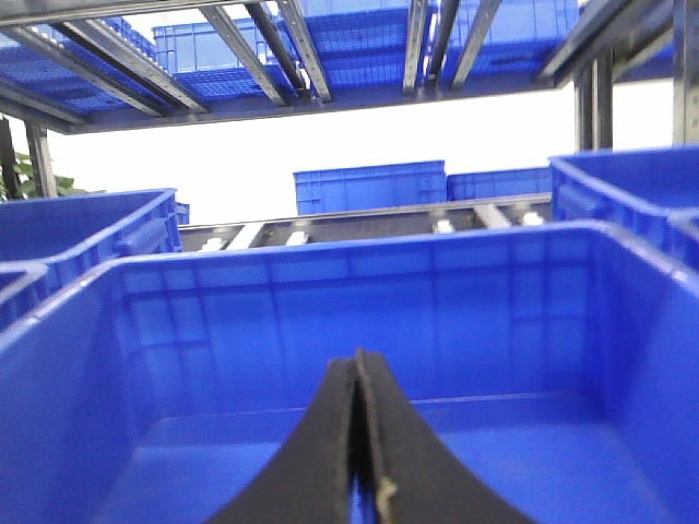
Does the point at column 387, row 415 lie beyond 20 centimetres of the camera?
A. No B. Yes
A. No
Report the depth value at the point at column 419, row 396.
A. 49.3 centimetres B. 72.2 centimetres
A. 49.3 centimetres
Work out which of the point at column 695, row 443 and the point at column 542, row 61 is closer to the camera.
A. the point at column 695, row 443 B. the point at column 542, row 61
A. the point at column 695, row 443
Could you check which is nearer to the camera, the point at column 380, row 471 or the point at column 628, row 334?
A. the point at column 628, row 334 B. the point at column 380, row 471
B. the point at column 380, row 471
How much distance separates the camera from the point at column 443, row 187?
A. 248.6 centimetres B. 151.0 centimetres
B. 151.0 centimetres
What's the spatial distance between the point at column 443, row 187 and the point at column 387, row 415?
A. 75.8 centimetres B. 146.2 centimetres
B. 146.2 centimetres
